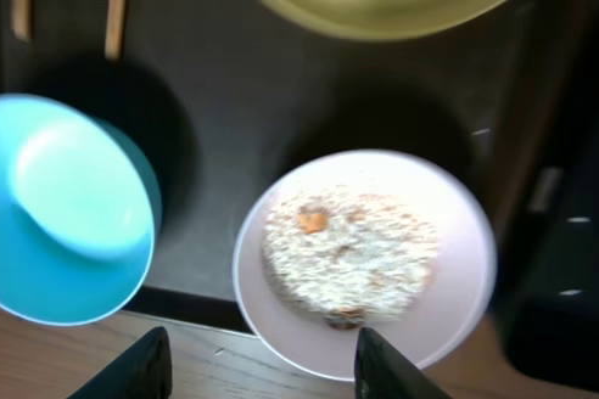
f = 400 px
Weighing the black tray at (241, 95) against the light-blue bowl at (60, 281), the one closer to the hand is the black tray.
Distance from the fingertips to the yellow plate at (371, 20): 17.1 cm.
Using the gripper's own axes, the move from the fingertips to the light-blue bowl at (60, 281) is 11.9 cm left, 6.2 cm down and 12.6 cm forward.
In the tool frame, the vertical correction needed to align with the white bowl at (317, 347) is 8.6 cm down.
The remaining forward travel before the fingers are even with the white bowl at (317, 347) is 9.8 cm.
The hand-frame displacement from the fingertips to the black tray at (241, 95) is 1.0 cm left, 4.3 cm up and 14.9 cm forward.
